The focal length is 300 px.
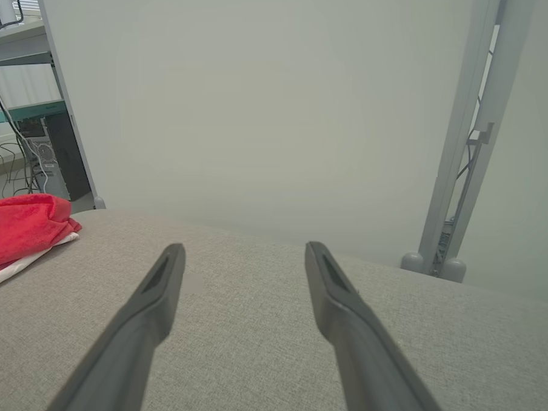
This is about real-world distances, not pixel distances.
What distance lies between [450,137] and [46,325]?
0.638 meters

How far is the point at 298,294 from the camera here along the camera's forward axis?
314 millimetres

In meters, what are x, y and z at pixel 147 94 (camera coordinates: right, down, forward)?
(-0.320, -0.280, 0.738)

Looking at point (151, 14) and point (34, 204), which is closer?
point (34, 204)

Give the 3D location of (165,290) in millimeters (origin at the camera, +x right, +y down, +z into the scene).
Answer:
(-30, 23, 78)

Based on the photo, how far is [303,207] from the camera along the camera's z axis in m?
0.694

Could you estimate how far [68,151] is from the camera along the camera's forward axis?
1517 millimetres

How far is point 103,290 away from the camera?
0.313 meters

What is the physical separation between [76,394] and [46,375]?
0.815ft

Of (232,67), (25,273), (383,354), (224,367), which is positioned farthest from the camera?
(232,67)

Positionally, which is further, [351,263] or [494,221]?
[494,221]

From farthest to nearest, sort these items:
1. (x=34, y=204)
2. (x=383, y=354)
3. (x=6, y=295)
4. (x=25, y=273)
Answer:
(x=34, y=204), (x=25, y=273), (x=6, y=295), (x=383, y=354)

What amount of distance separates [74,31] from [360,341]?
3.251 ft

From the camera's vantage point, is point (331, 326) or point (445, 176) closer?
point (331, 326)

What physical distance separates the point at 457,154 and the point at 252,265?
42.0 cm

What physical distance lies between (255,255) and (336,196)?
12.33 inches

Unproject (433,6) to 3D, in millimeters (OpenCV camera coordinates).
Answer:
(240, -300, 486)

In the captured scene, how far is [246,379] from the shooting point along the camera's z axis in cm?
21.8

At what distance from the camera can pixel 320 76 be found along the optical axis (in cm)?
58.1

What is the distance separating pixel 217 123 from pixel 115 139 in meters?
0.359

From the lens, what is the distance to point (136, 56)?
0.706m

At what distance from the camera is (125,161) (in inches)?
33.75

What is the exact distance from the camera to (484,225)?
0.577 meters
